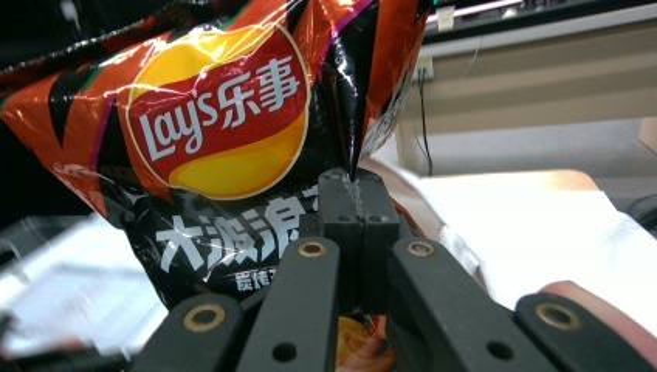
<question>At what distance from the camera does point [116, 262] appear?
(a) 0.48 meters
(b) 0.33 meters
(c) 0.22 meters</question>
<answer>a</answer>
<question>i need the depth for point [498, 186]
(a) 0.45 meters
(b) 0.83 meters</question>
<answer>a</answer>
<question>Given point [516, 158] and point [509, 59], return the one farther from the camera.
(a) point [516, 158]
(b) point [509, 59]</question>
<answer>a</answer>
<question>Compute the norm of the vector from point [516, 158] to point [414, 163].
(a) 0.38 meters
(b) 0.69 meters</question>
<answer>b</answer>
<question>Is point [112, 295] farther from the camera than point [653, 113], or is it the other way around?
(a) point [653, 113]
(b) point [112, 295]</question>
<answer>a</answer>
